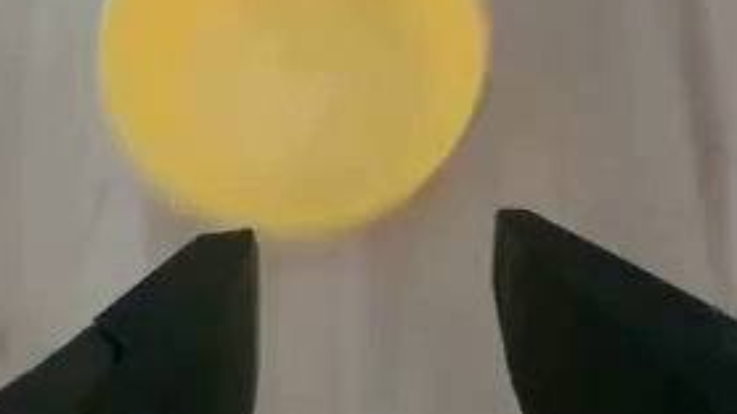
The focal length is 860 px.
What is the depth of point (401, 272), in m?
0.28
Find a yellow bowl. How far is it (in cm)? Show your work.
Pixel: (295, 19)
Opposite edges: (104, 9), (482, 82)
Size in pixels = sqrt((482 - 104)^2 + (82 - 9)^2) = 385 px
Real size: about 12.6 cm
Distance = focal length * real size / size in pixels = 860 * 12.6 / 385 = 28.1 cm
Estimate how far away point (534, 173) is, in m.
0.29
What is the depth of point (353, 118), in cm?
29.6
